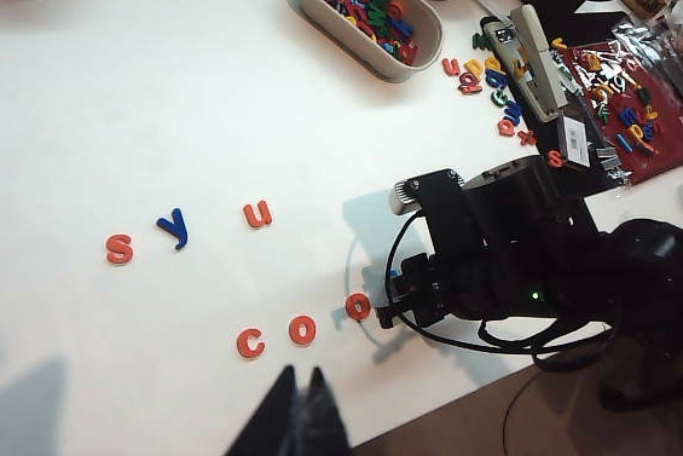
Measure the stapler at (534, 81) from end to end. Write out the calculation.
Actual size ≈ 16.3 cm
Edges: (508, 18), (551, 120)
Apparent size = √((551 − 508)² + (120 − 18)²) = 111 px
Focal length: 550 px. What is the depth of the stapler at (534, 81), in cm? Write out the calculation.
Depth = focal length × actual size ÷ apparent size = 550 × 16.3 ÷ 111 = 80.8 cm
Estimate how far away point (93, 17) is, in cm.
52.8
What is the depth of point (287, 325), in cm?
49.5
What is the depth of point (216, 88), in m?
0.557
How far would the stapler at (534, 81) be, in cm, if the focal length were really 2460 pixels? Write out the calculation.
Depth = focal length × actual size ÷ apparent size = 2460 × 16.3 ÷ 111 = 361.2 cm
